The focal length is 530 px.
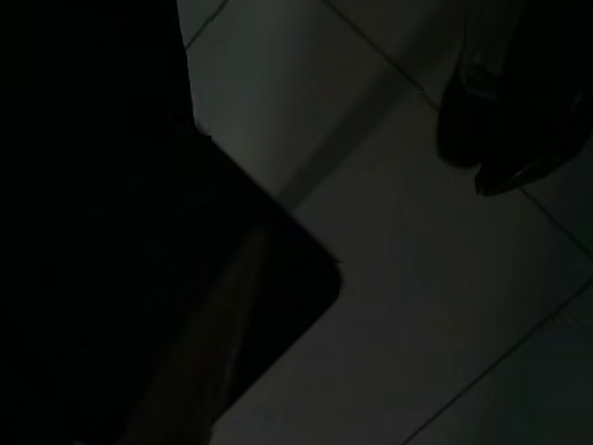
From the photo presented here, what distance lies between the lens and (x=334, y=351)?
738 mm

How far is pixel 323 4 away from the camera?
704mm

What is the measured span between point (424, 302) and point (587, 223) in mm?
225

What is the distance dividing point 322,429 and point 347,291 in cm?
20.9

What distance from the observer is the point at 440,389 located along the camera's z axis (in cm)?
71.1

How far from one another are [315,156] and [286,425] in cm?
39.3

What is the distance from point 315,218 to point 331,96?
16.5 cm

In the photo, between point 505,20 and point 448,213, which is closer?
point 505,20

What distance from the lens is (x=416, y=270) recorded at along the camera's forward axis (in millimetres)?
706

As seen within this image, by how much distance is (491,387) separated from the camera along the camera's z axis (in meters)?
0.701

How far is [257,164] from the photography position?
0.736 metres

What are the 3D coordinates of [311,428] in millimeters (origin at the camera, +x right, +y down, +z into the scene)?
(22, 301, 754)

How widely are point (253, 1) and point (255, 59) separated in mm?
74

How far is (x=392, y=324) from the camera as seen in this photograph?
0.718 meters

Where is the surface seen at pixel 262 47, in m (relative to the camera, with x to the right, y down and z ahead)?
(-0.045, -0.235, 0.721)

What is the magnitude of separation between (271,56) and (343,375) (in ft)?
1.479

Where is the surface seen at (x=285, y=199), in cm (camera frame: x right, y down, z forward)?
(-1.6, -3.1, 73.5)

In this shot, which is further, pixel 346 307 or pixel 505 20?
pixel 346 307

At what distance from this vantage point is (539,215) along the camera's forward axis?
26.47 inches

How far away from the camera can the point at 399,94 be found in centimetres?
69.4
